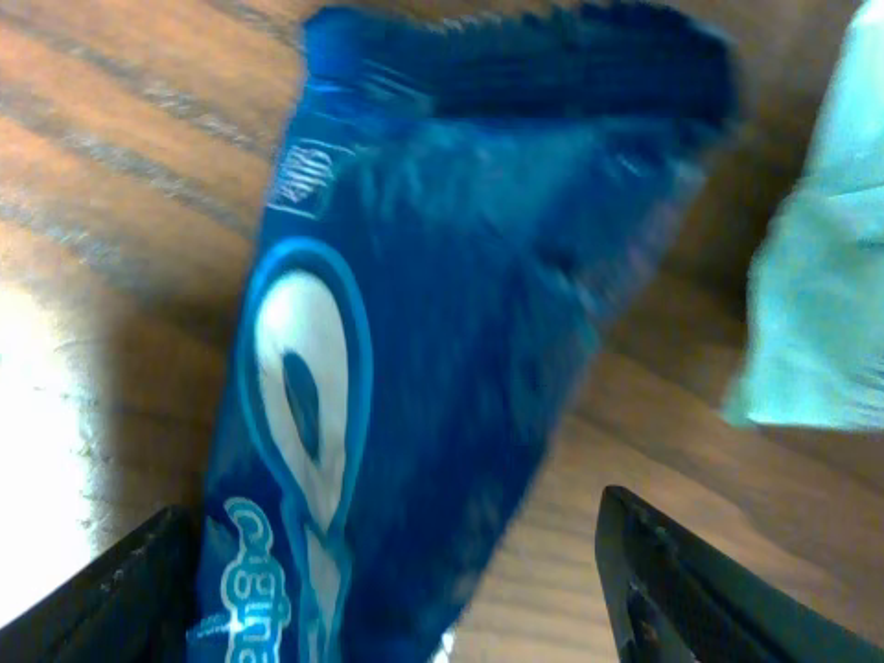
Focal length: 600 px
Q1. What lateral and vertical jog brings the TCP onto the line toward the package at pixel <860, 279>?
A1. 7.6cm right, 3.9cm up

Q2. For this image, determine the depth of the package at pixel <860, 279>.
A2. 9.4cm

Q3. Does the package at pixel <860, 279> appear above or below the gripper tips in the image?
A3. above

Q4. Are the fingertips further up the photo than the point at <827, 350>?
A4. no

